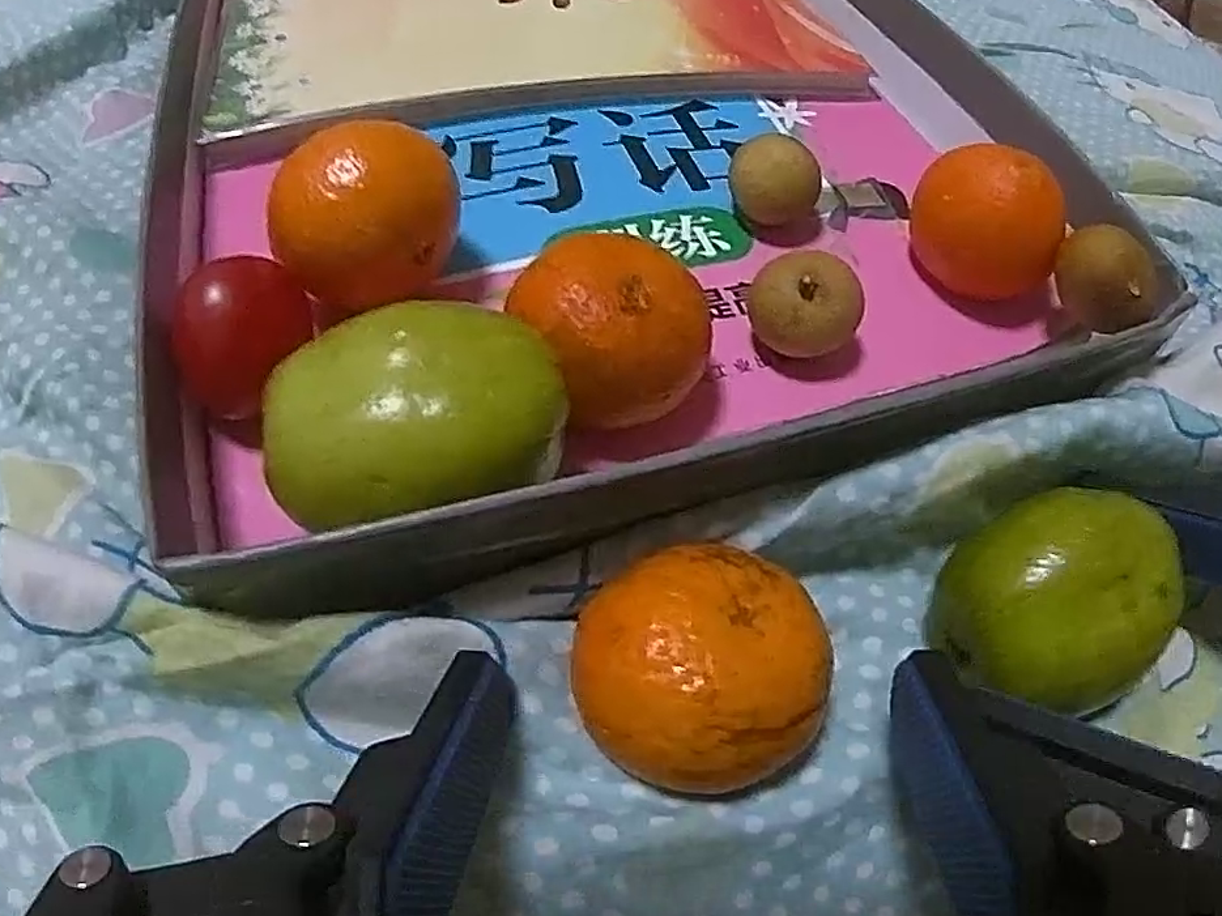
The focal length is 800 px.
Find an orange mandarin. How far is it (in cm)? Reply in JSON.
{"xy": [699, 667], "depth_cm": 11.0}
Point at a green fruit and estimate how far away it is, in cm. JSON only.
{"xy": [412, 413], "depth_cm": 10.8}
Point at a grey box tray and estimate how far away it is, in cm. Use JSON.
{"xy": [503, 544], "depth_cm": 11.8}
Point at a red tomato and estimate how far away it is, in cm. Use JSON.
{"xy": [238, 333], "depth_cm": 12.1}
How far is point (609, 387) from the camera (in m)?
0.134
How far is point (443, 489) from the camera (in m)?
0.109
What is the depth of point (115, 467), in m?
0.126
